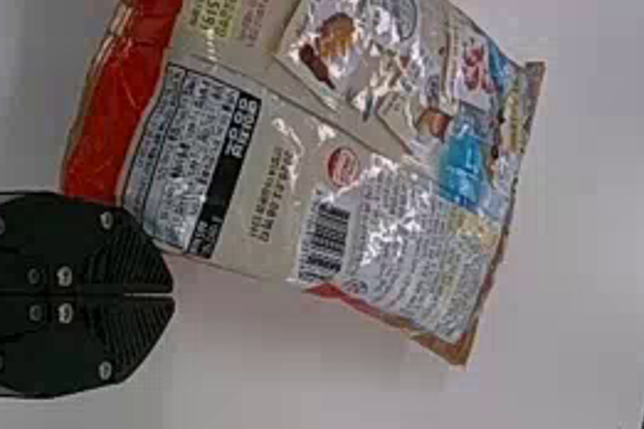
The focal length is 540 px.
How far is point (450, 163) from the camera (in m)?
0.244
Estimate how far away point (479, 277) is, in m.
0.263
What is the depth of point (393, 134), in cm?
22.4
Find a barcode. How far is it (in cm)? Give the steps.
Pixel: (324, 240)
Edges: (317, 282), (332, 204)
Apparent size = sqrt((332 - 317)^2 + (282 - 204)^2) = 79 px
Physical size: about 3.1 cm
Distance = focal length * physical size / apparent size = 540 * 3.1 / 79 = 21.2 cm
